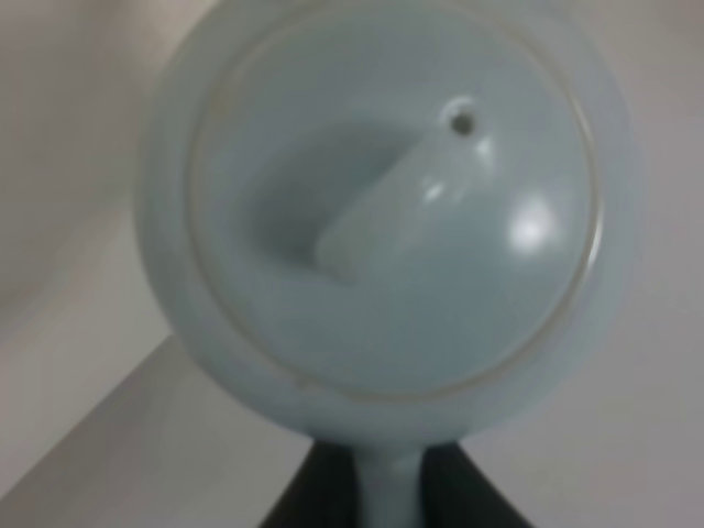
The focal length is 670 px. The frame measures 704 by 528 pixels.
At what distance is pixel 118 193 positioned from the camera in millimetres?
234

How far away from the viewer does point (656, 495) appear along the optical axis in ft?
1.21

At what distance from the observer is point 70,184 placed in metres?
0.21

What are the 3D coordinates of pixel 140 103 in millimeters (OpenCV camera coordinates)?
(-68, -52, 215)

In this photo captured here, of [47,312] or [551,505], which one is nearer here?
[47,312]

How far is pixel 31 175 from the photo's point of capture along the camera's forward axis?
198mm

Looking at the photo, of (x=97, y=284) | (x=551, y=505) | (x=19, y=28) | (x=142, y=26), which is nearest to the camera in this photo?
(x=19, y=28)

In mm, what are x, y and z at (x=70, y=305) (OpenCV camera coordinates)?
(-106, 15, 253)

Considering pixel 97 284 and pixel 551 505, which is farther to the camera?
pixel 551 505

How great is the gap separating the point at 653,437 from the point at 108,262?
0.966 ft

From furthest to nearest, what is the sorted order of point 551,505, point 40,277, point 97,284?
point 551,505
point 97,284
point 40,277

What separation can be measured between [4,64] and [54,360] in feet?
0.45

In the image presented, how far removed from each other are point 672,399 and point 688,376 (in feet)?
0.05

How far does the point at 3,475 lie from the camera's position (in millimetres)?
295

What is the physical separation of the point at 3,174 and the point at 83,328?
0.10 meters

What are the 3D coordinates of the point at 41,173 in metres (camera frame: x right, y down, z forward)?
(-0.093, -0.028, 0.201)

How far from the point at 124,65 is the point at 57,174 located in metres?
0.04

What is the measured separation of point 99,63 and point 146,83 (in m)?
0.02

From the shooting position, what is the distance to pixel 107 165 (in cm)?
22.1

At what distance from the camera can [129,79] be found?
20.5 cm

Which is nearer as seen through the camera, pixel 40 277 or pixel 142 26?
pixel 142 26

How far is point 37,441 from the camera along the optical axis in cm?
29.9

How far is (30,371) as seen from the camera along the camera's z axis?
26.0 cm
